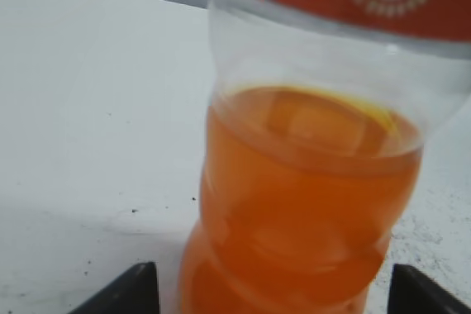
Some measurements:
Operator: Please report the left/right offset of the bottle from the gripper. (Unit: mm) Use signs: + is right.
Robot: -3
